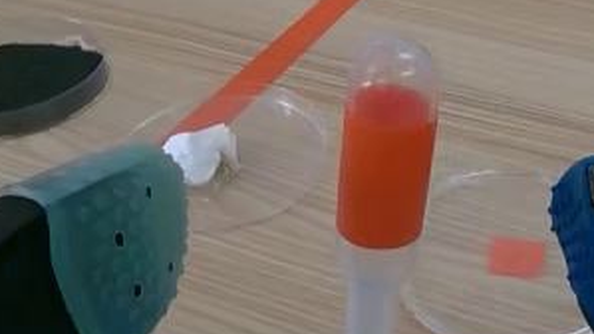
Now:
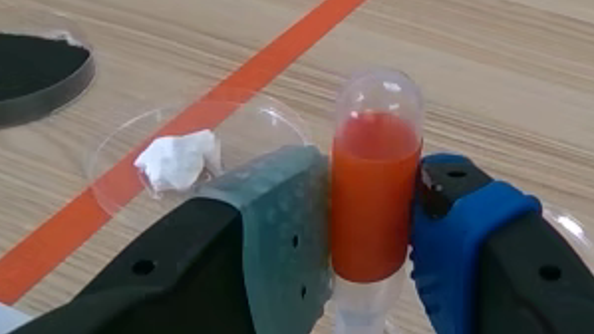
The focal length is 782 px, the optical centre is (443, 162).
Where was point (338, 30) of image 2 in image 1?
[347, 18]
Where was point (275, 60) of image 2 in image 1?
[285, 51]
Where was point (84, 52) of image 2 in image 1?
[97, 56]
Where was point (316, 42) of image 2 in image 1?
[326, 31]
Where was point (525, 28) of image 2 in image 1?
[534, 3]
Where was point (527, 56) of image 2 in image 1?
[538, 31]
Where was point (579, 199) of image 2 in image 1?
out of view
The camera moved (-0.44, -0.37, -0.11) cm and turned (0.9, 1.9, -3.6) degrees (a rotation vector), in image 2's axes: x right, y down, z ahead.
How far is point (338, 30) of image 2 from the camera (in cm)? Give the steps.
Match in image 1: (347, 18)
Lens distortion: small
With the camera's turn undone = (347, 18) rotated by (-0.9, -1.9, 3.6) degrees = (330, 23)
Shift in x = 330 - 338 = -8 px, too small to triangulate
Depth by eye: about 43.3 cm
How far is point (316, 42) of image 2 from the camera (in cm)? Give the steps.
Match in image 1: (326, 31)
Lens distortion: small
With the camera's turn undone = (326, 31) rotated by (-0.9, -1.9, 3.6) degrees = (308, 35)
Shift in x = 308 - 316 = -8 px, too small to triangulate
Depth by eye: about 42.1 cm
